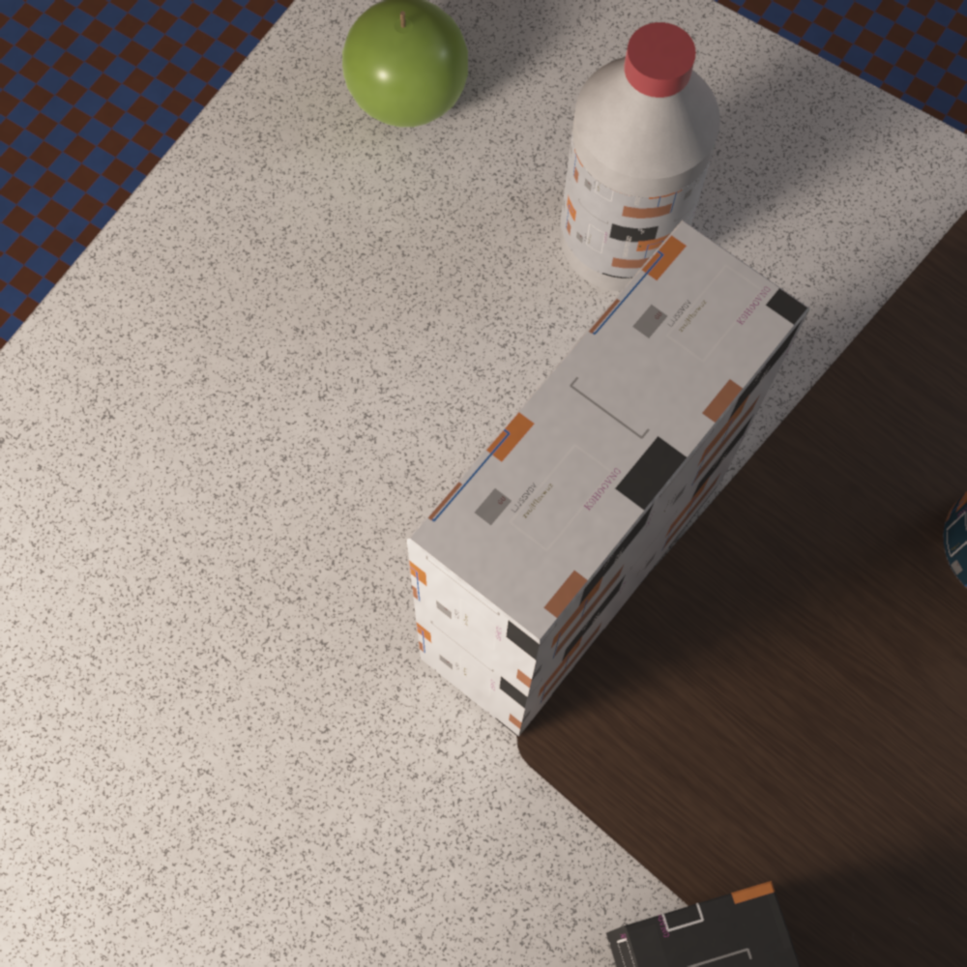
- depth from camera for the bottle at (636, 156)
- 654mm
- What's the camera's distance to the box at (596, 475)?
- 520mm
- I'd like the distance from the camera to pixel (38, 701).
- 688mm
- Which one is more in the foreground, pixel (714, 914) or pixel (613, 43)?
- pixel (714, 914)
- Pixel (153, 772) vs pixel (914, 237), which is nearer the lens?
- pixel (153, 772)
